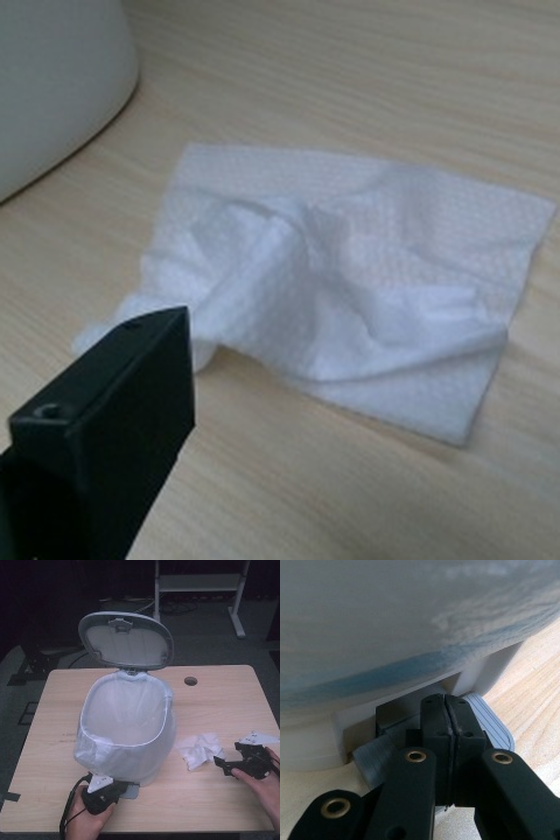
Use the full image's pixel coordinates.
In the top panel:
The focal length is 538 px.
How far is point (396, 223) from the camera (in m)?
0.18
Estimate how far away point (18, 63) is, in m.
0.18
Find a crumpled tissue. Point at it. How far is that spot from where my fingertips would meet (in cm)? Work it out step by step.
Where the fingertips would meet: pixel (391, 326), depth ≈ 11.2 cm
Crumpled tissue: pixel (346, 284), depth ≈ 16.5 cm
Forward = object depth - fingertip depth = 16.5 - 11.2 = 5.3 cm
Right of the fingertips ≈ -1.0 cm
Down from the fingertips ≈ -1.0 cm
Distance = sqrt(forward^2 + right^2 + down^2) = sqrt(5.3^2 + (-1.0)^2 + (-1.0)^2) = 5.5 cm
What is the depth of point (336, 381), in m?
0.15
